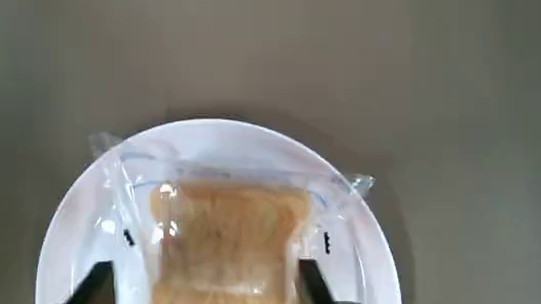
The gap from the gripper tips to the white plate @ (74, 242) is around 10.2 cm.
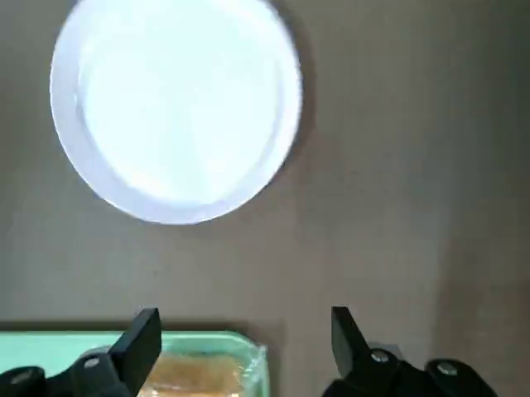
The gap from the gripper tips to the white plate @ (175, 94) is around 17.6 cm.
